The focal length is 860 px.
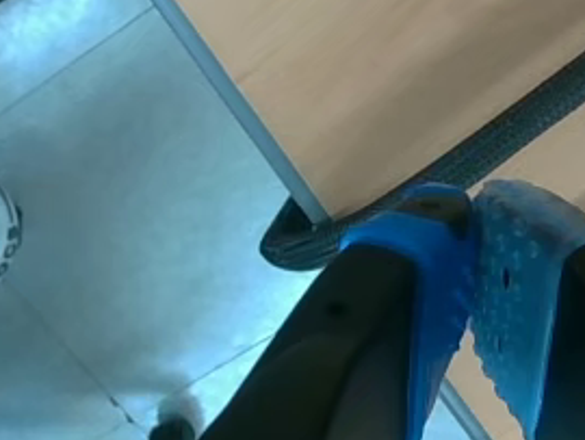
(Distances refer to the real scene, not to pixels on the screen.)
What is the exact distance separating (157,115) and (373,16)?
0.806m

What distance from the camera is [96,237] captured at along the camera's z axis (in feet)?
3.780

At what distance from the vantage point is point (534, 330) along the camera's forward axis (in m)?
0.110

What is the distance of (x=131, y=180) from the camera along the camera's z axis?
1.117 metres

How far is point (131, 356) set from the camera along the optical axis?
1.219m

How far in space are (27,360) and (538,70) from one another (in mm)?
1069

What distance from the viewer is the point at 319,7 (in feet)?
0.986

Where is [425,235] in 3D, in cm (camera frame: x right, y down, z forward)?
(1.7, 0.2, 10.9)

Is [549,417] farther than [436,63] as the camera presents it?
No

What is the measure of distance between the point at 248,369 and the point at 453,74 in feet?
3.121

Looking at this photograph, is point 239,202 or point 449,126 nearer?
point 449,126

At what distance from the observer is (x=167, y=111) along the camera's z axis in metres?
1.076

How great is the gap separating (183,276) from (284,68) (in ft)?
2.869

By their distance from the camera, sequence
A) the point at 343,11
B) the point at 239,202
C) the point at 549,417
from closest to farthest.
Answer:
1. the point at 549,417
2. the point at 343,11
3. the point at 239,202

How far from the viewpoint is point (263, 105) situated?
1.039ft

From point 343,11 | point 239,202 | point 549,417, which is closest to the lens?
point 549,417

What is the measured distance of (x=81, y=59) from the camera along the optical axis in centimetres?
106.4

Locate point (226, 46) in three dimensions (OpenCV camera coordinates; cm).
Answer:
(-2.3, -6.2, 30.9)

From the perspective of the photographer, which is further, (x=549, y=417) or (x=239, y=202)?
(x=239, y=202)

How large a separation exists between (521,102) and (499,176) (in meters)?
0.042

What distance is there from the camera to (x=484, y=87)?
1.003 ft

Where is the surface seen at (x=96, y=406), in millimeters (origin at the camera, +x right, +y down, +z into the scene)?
(-274, 263, 1258)

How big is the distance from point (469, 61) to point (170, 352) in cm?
96.8
